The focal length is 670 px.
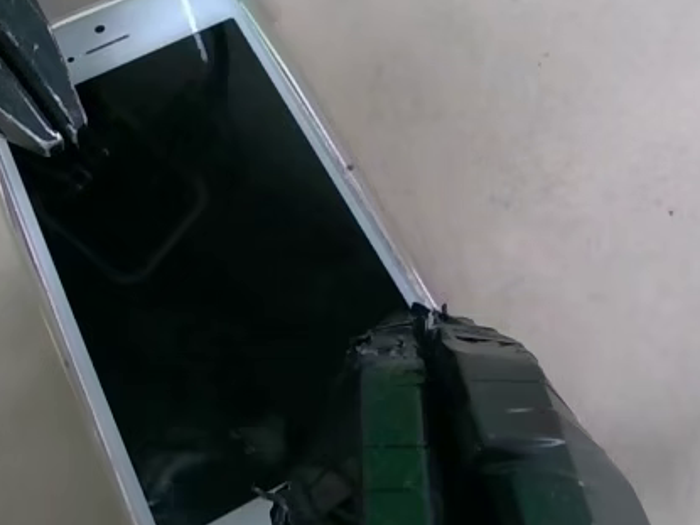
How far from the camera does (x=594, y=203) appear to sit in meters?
0.12

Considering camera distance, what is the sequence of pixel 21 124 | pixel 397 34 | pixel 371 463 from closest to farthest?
pixel 371 463
pixel 21 124
pixel 397 34

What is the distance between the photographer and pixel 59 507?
0.323 ft

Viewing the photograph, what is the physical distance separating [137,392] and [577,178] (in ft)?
0.27

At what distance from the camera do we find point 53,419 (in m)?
0.10

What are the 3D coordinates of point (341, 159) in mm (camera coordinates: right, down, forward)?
(-1, -19, 122)

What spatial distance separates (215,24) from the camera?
0.13 metres

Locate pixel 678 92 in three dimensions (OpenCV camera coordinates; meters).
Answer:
(0.062, -0.032, 0.126)

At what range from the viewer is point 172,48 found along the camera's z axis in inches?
5.14

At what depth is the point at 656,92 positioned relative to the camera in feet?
0.41

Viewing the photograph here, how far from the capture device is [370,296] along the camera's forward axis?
0.371ft

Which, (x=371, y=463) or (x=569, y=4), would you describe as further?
(x=569, y=4)

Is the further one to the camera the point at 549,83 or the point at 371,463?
the point at 549,83

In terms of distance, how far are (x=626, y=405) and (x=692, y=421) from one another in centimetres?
1.0

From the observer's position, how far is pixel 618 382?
10.5cm

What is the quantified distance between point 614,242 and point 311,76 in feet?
0.21

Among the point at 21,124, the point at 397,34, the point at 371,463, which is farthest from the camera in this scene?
the point at 397,34

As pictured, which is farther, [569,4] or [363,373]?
[569,4]

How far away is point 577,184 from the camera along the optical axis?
0.390 ft

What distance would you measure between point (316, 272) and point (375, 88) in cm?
3.8

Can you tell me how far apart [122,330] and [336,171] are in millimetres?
46

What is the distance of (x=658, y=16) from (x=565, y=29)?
0.063 ft

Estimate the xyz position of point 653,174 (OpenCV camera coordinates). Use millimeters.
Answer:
(54, -16, 119)
